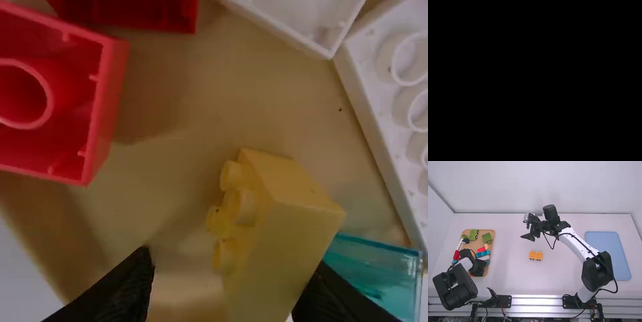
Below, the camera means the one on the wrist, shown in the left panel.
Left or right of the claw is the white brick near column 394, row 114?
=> right
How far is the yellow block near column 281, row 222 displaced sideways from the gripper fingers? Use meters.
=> right 0.014 m
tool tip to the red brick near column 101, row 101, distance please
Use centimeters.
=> 6.8 cm
